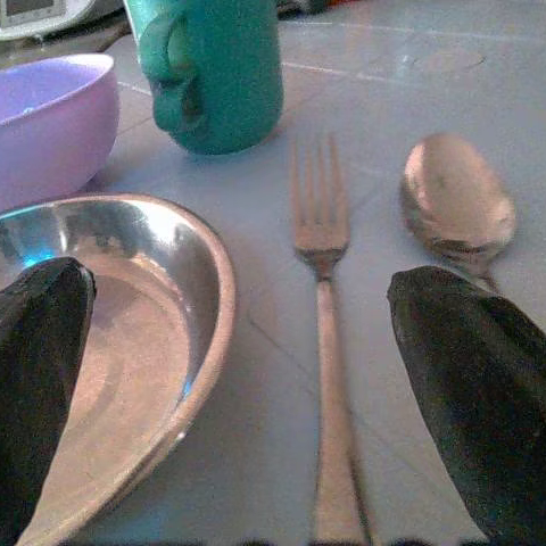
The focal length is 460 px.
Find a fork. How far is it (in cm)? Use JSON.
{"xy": [320, 246], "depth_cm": 18.2}
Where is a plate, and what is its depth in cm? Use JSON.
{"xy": [133, 306], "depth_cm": 17.4}
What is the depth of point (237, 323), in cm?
15.8
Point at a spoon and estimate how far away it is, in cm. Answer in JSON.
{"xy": [457, 199], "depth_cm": 16.8}
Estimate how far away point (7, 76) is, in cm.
30.5
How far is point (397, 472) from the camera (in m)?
0.109
